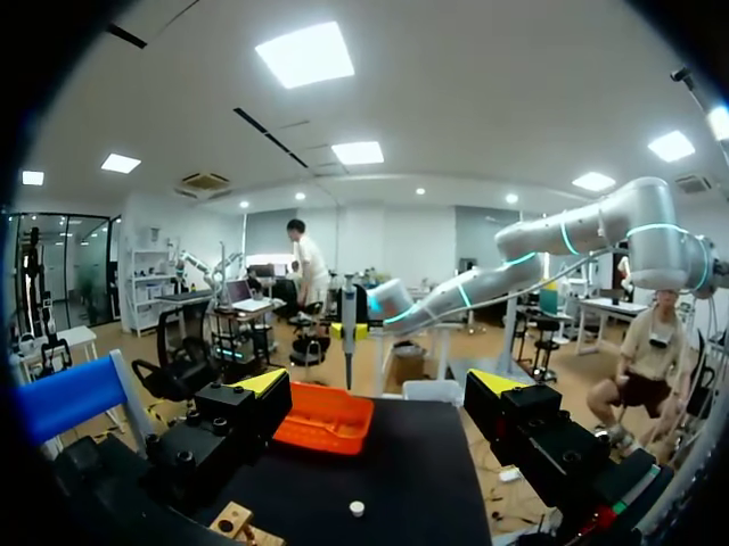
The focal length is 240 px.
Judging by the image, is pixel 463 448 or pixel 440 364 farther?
pixel 440 364

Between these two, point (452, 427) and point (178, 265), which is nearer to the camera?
point (452, 427)

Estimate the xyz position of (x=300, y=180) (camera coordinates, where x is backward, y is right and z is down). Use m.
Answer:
(-3.680, -1.285, -1.768)

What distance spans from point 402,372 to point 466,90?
263.3 cm

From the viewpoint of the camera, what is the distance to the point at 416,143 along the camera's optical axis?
8.488 ft

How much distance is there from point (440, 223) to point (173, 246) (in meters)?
5.67

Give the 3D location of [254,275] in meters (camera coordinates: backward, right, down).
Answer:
(-5.005, -2.758, -0.200)

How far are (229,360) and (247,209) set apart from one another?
437.6 cm

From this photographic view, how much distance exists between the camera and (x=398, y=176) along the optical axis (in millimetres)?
3562

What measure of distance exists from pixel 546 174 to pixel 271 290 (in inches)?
215.35

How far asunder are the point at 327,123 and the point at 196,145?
1645mm

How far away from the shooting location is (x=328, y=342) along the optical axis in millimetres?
1878

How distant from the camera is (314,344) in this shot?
1803mm

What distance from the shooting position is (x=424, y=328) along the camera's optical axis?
2.197 feet

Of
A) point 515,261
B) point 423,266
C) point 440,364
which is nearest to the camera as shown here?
point 515,261

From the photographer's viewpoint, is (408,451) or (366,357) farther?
(366,357)

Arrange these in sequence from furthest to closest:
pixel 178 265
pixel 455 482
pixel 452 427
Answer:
1. pixel 178 265
2. pixel 452 427
3. pixel 455 482

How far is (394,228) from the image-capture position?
523.7 cm

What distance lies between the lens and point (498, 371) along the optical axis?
2.09 metres

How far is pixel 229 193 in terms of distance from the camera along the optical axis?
3.76m

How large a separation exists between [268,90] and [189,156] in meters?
1.71

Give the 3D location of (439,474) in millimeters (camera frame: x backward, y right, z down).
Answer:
(-348, 121, 368)

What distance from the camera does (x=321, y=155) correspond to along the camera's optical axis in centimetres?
291.8
